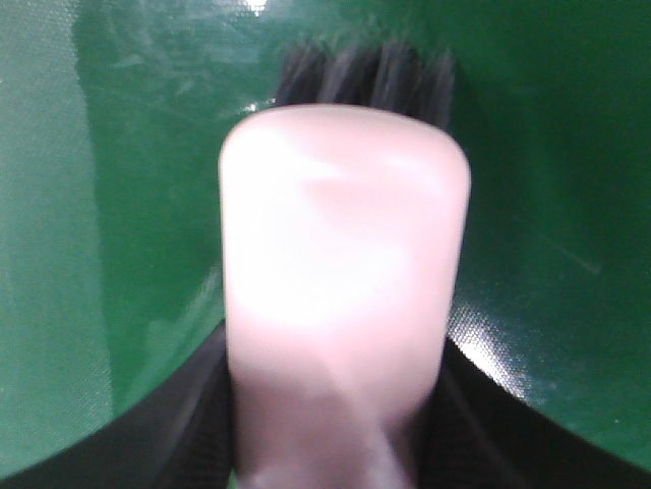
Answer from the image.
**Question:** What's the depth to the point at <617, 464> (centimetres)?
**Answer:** 7

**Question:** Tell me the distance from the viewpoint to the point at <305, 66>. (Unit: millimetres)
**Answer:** 117

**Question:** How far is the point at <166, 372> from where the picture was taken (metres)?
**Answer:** 0.17

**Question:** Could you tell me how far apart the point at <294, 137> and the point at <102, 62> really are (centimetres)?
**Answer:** 7

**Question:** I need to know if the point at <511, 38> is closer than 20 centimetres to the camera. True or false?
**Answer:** true

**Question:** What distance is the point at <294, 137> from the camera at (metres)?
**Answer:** 0.09

